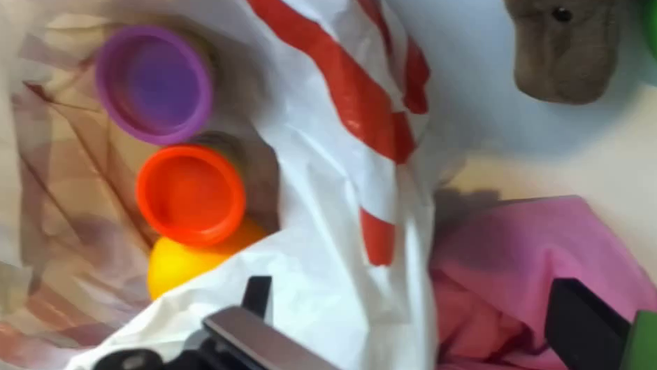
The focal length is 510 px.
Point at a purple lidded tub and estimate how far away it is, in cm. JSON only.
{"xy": [154, 84], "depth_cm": 22.2}
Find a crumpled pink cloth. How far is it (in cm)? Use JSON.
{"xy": [537, 248], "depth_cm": 25.4}
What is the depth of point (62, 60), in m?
0.262
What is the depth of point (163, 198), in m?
0.249
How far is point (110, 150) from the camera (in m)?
0.284
